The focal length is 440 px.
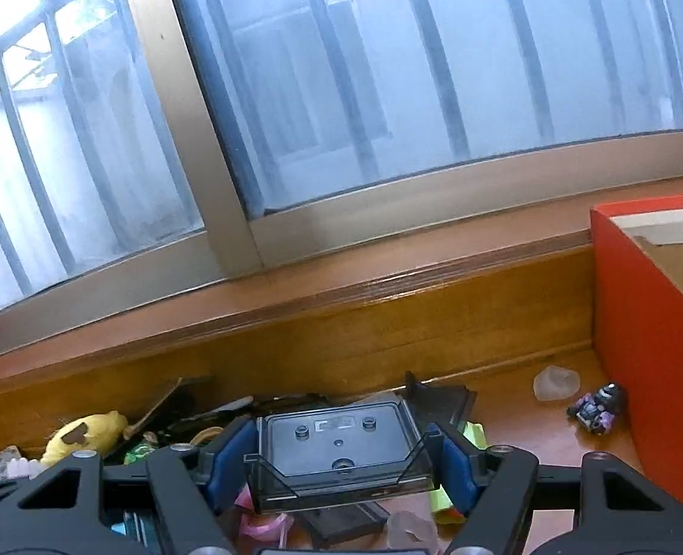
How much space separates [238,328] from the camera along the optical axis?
0.345m

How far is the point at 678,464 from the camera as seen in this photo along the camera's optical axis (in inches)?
6.18

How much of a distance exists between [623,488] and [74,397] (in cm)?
46.1

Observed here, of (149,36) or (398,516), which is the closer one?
(398,516)

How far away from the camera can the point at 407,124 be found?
1.716ft

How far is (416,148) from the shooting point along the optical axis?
20.95 inches

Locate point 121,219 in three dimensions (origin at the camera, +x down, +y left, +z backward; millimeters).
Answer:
(-89, 312, -580)

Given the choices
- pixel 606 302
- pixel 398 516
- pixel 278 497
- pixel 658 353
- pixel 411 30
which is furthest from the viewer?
pixel 411 30

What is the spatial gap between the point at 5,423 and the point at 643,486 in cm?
59.8

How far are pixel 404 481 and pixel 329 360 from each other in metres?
0.241

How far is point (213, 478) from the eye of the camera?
0.090m

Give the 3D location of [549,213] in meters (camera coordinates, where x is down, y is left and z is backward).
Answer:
(-0.060, -0.182, -0.363)

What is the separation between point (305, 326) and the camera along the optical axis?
1.107 ft

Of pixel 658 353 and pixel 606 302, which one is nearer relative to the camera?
pixel 658 353

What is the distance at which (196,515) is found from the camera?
64 mm

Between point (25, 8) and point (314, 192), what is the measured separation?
0.530m

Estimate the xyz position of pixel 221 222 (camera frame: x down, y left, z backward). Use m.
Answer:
(-0.054, 0.115, -0.423)

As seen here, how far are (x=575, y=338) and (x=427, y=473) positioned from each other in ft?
0.909

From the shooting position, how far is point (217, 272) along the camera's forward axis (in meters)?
0.458

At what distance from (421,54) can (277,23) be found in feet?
0.568

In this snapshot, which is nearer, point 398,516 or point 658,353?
point 658,353

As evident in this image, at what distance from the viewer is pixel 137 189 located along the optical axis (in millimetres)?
562

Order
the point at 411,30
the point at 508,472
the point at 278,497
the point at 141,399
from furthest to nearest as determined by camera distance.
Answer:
the point at 411,30 > the point at 141,399 > the point at 278,497 > the point at 508,472
